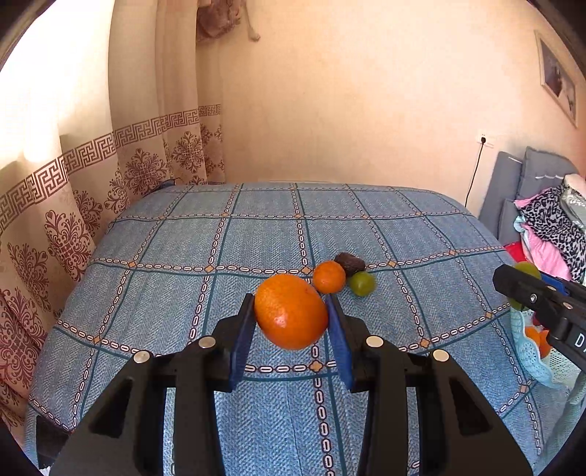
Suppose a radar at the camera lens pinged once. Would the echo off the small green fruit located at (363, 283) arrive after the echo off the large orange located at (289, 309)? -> Yes.
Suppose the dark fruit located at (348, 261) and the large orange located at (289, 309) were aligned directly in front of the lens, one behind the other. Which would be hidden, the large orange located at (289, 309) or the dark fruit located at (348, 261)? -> The dark fruit.
